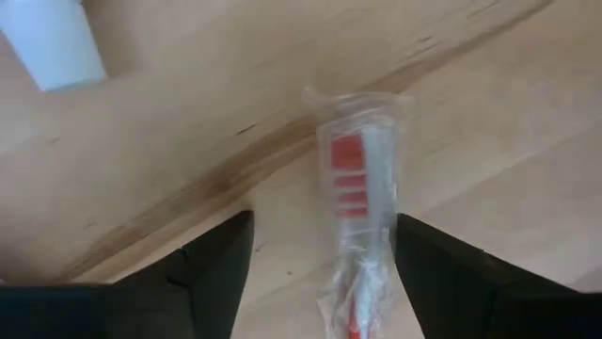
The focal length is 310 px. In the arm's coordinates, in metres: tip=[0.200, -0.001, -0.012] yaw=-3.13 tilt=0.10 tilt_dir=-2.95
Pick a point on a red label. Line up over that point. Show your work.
Red label: at (359, 179)
Where the gripper would land: (326, 221)
Offset right in the image ≈ 0.010 m
Offset up in the image ≈ 0.017 m
Image right, in the arm's axes = (cos(yaw), sin(yaw)) = (cos(-3.13), sin(-3.13)) = (-1.000, -0.012)
Image up, in the arm's axes = (-sin(yaw), cos(yaw)) = (0.012, -1.000)
Move = offset right × image right + offset up × image up = 0.010 × (-1.000, -0.012) + 0.017 × (0.012, -1.000) = (-0.010, -0.017) m
Goal = tip + move = (0.200, -0.001) + (-0.010, -0.017) = (0.190, -0.018) m
Length of the move = √((-0.010)² + (-0.017)²) = 0.01972 m
Lined up before moving (within 0.02 m)? 0.01972 < 0.02, so yes
